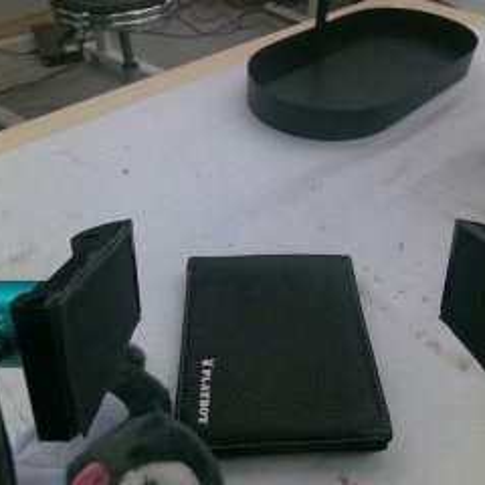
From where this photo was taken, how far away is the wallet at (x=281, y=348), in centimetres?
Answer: 21.9 centimetres.
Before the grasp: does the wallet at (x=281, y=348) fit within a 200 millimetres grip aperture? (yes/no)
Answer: Yes.
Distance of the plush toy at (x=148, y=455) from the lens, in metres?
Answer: 0.144 metres.
